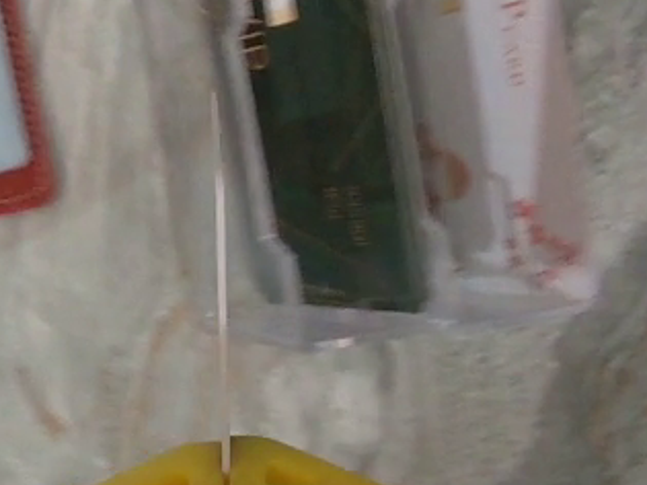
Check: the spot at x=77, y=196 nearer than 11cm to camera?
no
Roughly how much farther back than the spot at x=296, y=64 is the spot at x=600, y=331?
8.0cm
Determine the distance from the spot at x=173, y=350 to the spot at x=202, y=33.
9.0cm
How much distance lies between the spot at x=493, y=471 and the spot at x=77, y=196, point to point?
15.4cm
